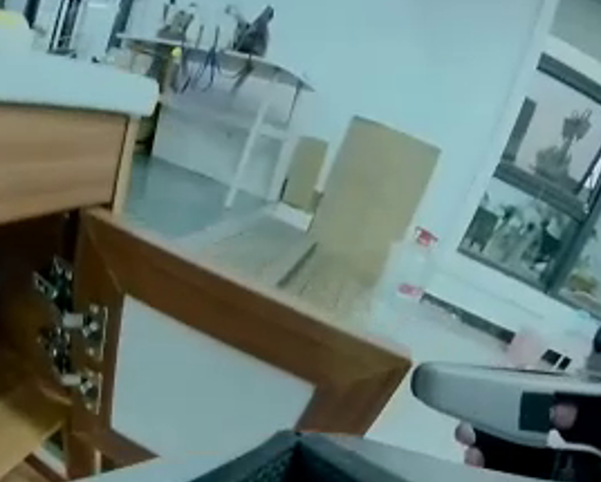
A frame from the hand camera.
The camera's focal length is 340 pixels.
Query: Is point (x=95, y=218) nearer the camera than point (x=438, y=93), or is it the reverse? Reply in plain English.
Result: Of point (x=95, y=218) and point (x=438, y=93), the shallower in depth is point (x=95, y=218).
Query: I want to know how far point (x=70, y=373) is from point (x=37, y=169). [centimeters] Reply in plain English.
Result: The straight-line distance between point (x=70, y=373) and point (x=37, y=169) is 22.6 centimetres.
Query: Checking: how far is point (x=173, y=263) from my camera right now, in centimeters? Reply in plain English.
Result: Point (x=173, y=263) appears at a camera distance of 22.7 centimetres.
